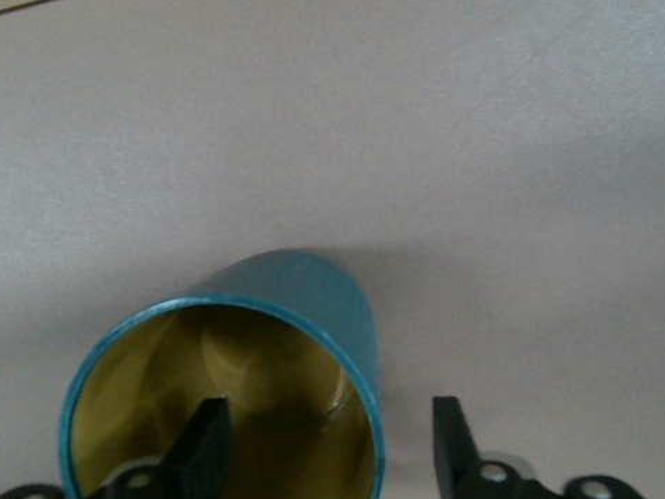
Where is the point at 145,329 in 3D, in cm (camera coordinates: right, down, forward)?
(-5.5, 2.3, 16.3)

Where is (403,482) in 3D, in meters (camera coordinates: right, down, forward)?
(0.030, 0.099, 0.232)

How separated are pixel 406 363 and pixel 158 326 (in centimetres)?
10.0

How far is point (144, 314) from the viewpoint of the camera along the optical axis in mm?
134

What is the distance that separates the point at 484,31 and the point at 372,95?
5.1 centimetres

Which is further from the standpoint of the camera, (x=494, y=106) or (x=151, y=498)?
(x=494, y=106)

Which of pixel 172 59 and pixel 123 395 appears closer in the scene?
pixel 123 395

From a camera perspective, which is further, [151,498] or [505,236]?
[505,236]

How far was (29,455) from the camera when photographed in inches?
9.66

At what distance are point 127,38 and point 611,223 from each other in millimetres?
209

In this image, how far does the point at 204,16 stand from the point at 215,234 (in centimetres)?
8.8

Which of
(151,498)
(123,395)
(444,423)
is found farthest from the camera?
(123,395)

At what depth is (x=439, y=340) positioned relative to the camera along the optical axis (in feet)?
0.732

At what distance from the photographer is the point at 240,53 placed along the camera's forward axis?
0.215m

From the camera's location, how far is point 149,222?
8.95 inches

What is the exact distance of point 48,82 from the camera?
224 mm

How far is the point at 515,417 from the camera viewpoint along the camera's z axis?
22.4cm

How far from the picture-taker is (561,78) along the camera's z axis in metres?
0.205

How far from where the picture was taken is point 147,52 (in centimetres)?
21.8

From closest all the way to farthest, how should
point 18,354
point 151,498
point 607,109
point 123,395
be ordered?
point 151,498, point 123,395, point 607,109, point 18,354

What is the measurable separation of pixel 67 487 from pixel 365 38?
0.178 meters

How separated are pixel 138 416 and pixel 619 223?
0.625ft

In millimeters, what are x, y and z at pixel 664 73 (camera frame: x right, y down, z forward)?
(131, -70, 201)
